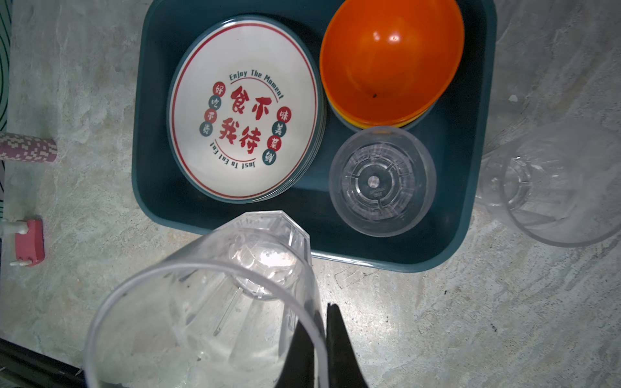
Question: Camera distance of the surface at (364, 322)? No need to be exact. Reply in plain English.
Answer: The distance from the camera to the surface at (364, 322) is 27 cm.

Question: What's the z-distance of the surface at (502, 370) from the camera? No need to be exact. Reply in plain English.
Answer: From where the picture was taken, the surface at (502, 370) is about 24 cm away.

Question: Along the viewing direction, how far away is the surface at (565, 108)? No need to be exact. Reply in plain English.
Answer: In this image, the depth of the surface at (565, 108) is roughly 23 cm.

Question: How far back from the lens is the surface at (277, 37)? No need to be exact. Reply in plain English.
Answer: The distance between the lens and the surface at (277, 37) is 24 cm.

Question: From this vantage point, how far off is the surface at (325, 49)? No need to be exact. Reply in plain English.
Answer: In this image, the depth of the surface at (325, 49) is roughly 19 cm.

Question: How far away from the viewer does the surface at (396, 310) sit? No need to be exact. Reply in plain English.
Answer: The camera sees the surface at (396, 310) at a depth of 26 cm.

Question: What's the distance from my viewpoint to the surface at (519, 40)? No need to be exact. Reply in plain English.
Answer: The range from the camera to the surface at (519, 40) is 23 cm.

